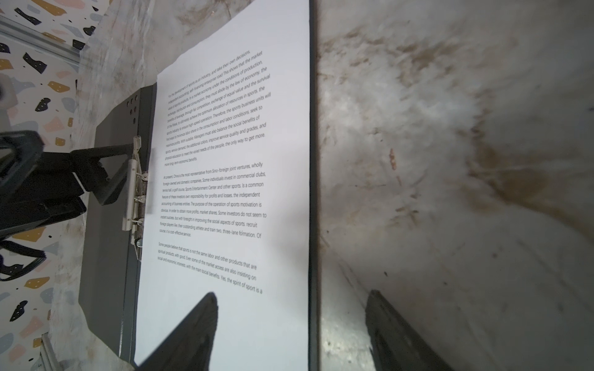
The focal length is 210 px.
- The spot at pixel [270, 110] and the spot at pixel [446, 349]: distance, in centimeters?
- Roughly 14.3 centimeters in a straight line.
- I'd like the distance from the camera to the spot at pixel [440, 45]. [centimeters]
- The spot at pixel [440, 45] sits about 8.9 centimeters away.
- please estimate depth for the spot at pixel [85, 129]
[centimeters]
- Around 47.2 centimeters.
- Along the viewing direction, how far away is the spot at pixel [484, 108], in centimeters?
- It's about 7.9 centimeters away.
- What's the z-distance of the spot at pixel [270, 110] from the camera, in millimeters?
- It's about 141 millimeters away.
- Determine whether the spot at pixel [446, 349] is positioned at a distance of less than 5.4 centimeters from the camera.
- no
